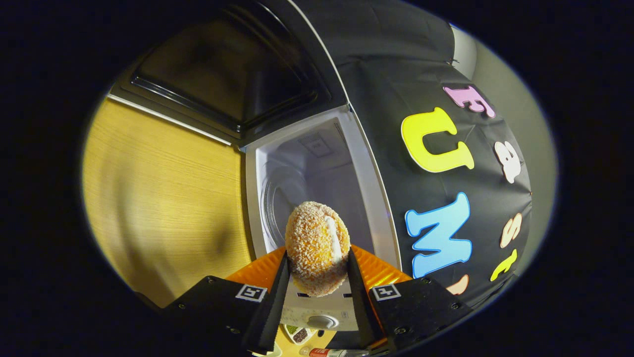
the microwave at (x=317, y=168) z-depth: 472 millimeters
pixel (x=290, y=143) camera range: 312 millimeters
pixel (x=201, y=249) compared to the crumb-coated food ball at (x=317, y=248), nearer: the crumb-coated food ball at (x=317, y=248)
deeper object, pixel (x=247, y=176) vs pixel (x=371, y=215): pixel (x=247, y=176)
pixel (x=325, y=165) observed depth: 468 millimeters
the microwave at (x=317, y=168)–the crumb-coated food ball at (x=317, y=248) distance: 375 millimeters
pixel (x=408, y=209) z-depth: 501 millimeters
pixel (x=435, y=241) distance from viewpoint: 437 millimeters
